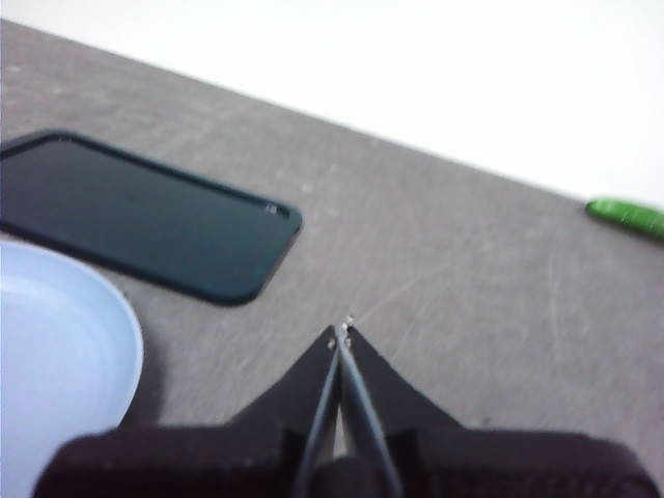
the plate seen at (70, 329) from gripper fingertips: 217 mm
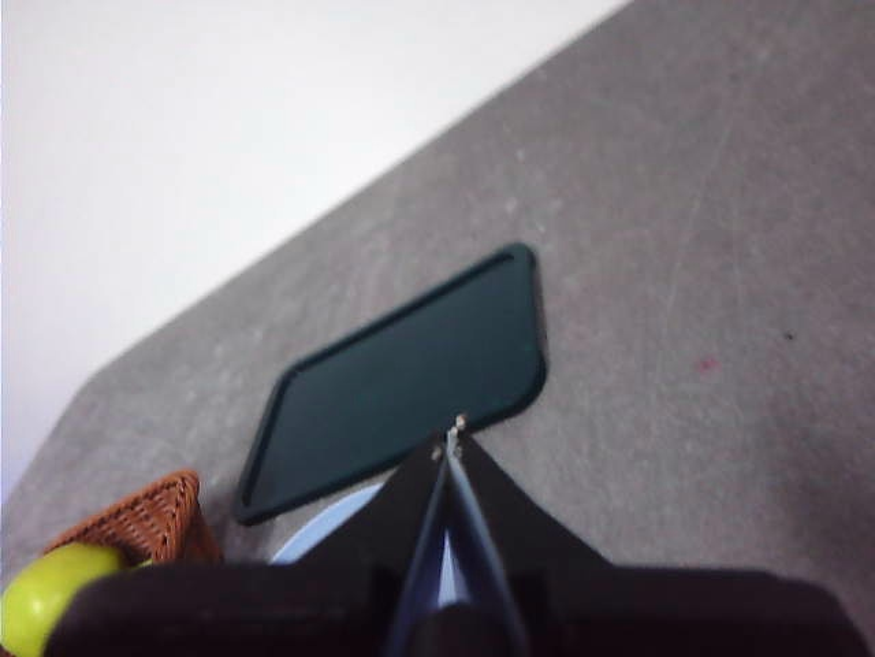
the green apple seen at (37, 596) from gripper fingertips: 416 mm
